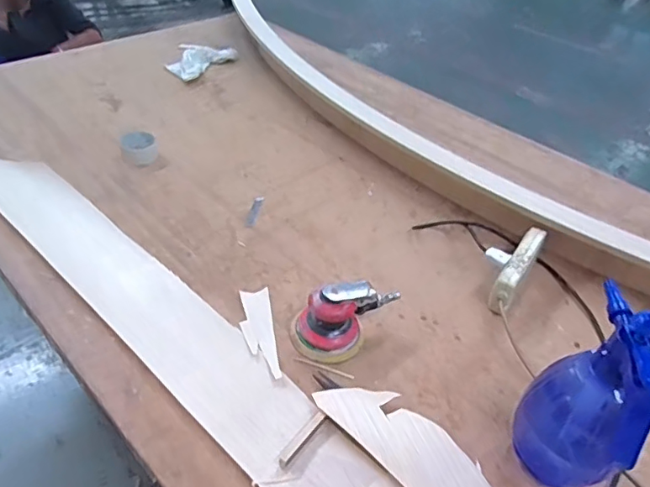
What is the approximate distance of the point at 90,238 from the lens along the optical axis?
37.36 inches

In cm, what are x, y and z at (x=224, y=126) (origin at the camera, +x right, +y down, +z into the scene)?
(-25.4, -29.5, 130.6)

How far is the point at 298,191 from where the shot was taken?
3.746 feet

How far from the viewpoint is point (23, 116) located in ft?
4.106

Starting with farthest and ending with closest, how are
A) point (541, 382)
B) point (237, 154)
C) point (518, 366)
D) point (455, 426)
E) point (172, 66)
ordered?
point (172, 66) > point (237, 154) > point (518, 366) > point (455, 426) > point (541, 382)

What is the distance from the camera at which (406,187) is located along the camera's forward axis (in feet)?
3.878

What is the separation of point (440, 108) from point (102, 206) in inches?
37.51

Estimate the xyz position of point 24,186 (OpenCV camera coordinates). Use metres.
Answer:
(-0.598, -0.113, 1.028)

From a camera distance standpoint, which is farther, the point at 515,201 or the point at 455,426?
the point at 515,201

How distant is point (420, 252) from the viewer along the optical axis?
1.019 m

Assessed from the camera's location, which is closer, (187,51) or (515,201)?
(515,201)

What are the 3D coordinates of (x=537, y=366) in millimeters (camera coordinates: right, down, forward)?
(340, 197, 836)

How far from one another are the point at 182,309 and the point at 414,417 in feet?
1.331

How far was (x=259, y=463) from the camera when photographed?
0.667m

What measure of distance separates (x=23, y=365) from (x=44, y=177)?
0.840 meters

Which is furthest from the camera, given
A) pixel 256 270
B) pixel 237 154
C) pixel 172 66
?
pixel 172 66

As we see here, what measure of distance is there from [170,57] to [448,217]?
39.40 inches

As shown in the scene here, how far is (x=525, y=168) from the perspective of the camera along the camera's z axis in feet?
4.169

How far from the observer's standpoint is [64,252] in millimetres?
910

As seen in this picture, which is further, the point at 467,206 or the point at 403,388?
the point at 467,206

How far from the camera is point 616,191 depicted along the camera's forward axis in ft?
4.074

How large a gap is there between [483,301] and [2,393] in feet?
4.671

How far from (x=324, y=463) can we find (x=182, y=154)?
0.775 meters
